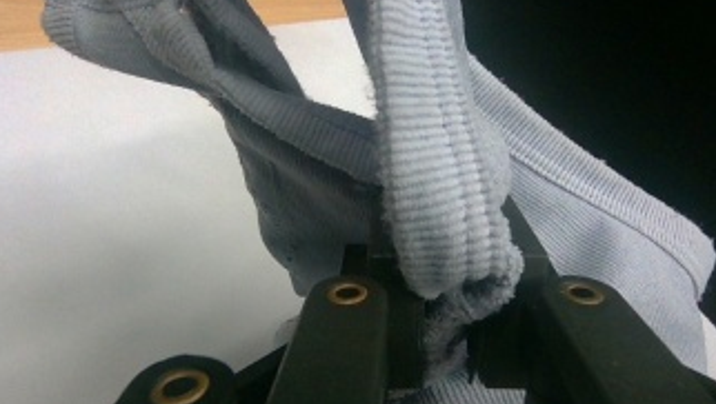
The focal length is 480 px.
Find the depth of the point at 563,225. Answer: 4.9 in
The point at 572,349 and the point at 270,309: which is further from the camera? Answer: The point at 270,309
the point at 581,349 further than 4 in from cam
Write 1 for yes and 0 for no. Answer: 0
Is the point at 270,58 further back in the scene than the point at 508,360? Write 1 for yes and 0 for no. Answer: 1
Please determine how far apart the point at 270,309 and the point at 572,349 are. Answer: 8.8 in
